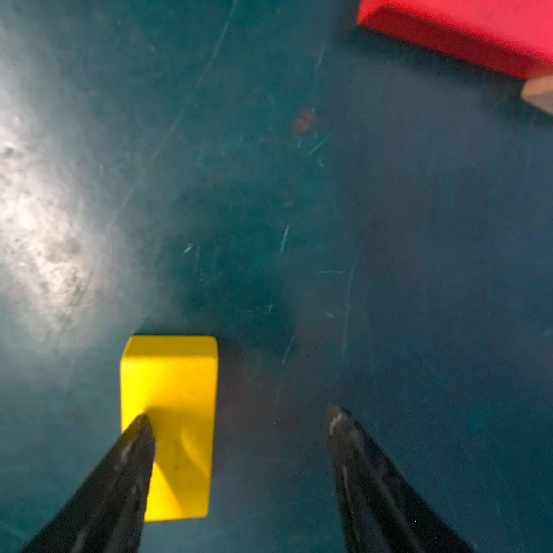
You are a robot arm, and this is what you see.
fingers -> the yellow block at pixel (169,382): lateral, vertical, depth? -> Left by 24 mm, up by 17 mm, forward by 8 mm.
